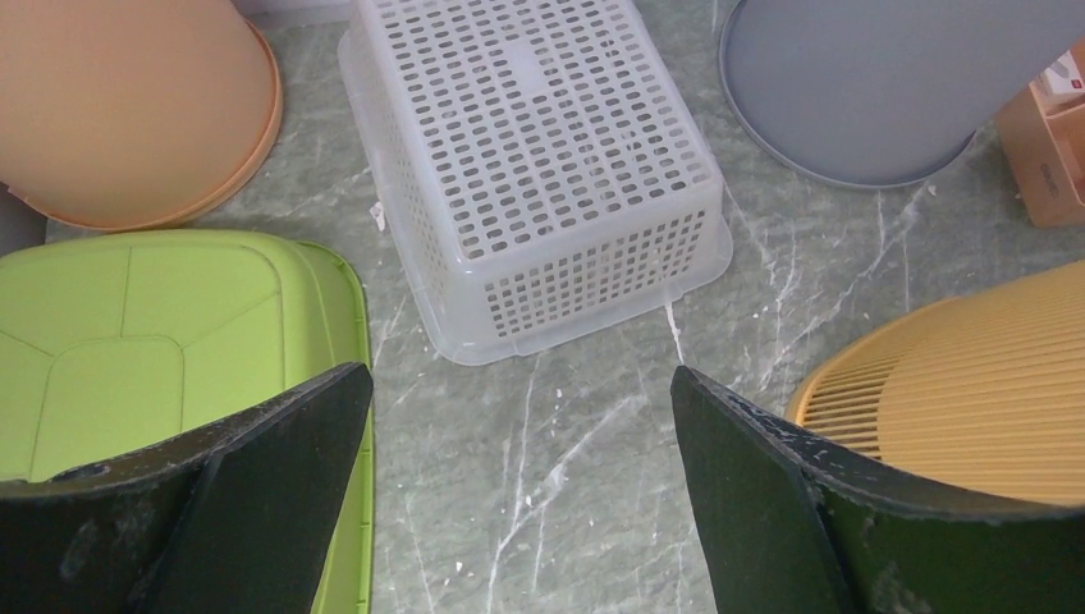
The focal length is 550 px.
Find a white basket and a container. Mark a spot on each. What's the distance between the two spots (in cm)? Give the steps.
White basket: at (548, 175), depth ≈ 37.1 cm
Container: at (168, 325), depth ≈ 35.8 cm
Difference across the image ≈ 26.8 cm
Depth difference = 37.1 - 35.8 = 1.3 cm
Distance = √(difference across the image² + depth difference²) = √(26.8² + 1.3²) = 26.8 cm
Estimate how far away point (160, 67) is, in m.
0.367
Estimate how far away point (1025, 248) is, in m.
0.472
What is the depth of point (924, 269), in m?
0.466
